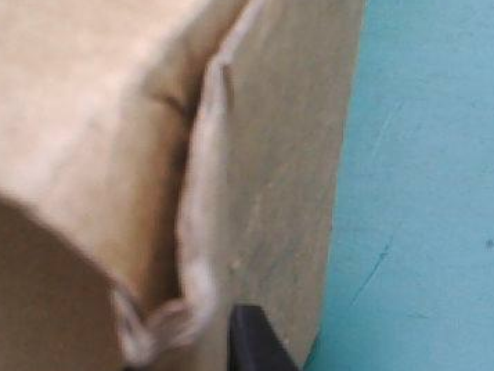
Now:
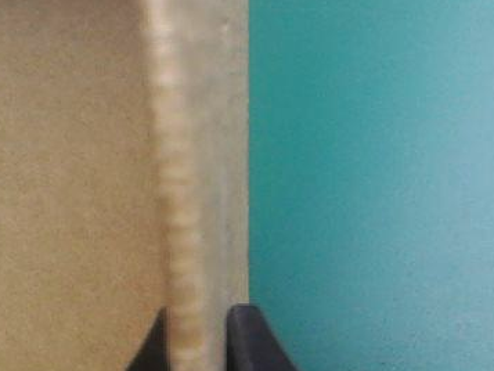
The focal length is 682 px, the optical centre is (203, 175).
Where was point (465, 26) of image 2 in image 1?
out of view
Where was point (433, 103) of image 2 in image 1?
out of view
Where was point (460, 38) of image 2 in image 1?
out of view
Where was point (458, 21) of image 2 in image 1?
out of view
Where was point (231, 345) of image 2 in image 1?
on the gripper
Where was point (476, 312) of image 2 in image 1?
out of view
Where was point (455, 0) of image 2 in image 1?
out of view
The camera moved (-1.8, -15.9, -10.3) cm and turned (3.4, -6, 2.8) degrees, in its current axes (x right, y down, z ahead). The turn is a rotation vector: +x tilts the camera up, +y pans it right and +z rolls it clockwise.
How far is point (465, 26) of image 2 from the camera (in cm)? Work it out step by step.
In image 1: out of view, so can't triangulate
Estimated depth ≈ 49.5 cm
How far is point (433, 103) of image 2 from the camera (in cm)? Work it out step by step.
In image 1: out of view, so can't triangulate
Estimated depth ≈ 47.3 cm
